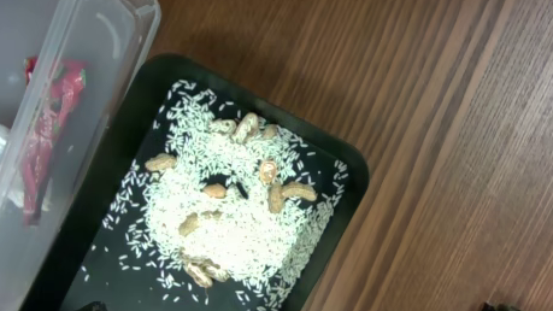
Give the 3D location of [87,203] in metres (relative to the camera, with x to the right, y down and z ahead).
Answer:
(-0.148, 0.038, 0.315)

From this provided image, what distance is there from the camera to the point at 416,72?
316 mm

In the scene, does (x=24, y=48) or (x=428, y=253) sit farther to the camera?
(x=24, y=48)

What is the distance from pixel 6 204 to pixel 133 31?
0.526 ft

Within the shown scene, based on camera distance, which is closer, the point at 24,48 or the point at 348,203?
the point at 348,203

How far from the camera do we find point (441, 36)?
0.316m

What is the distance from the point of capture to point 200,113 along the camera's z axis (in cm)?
32.6

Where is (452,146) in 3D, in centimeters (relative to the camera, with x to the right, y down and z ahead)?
(14.5, -0.7, 31.3)

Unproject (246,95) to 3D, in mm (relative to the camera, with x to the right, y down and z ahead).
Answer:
(-22, -45, 302)

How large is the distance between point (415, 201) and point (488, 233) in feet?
0.220

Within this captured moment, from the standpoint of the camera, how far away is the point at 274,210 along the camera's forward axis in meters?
0.319

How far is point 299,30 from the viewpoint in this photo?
0.324 metres

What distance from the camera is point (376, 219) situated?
316mm

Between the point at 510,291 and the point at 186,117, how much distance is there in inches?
12.01

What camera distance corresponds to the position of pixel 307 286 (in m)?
0.308

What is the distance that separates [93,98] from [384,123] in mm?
237

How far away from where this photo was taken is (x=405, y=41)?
1.042ft

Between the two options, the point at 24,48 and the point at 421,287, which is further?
the point at 24,48

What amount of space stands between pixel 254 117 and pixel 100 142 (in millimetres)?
119

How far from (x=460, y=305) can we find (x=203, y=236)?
22.2 centimetres

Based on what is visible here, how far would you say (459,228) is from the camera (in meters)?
0.311
